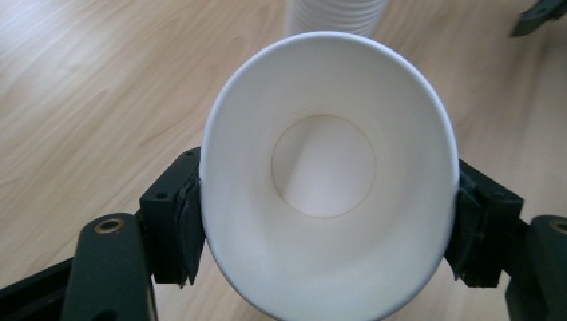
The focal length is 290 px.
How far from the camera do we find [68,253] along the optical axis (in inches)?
7.72

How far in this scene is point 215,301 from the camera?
19.5 cm

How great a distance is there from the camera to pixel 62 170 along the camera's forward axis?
0.216 m

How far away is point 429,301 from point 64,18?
15.51 inches

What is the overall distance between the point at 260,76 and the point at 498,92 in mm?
305

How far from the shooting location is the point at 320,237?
10.8cm

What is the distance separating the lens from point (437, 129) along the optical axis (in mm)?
82

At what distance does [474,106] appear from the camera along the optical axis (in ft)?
0.924

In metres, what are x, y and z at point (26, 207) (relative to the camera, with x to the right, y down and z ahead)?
(-0.182, 0.033, 0.204)

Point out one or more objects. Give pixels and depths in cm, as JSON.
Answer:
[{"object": "cup", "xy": [328, 181], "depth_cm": 13.0}]

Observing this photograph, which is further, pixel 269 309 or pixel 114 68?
pixel 114 68

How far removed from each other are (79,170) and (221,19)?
7.41 inches

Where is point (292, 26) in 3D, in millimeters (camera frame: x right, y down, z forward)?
(7, -107, 231)

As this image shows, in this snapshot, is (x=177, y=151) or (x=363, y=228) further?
(x=177, y=151)

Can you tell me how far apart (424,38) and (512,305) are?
30.8cm

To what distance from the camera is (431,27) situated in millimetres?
316

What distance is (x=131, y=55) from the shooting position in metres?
0.261

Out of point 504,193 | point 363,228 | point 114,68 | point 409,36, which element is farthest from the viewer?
point 409,36
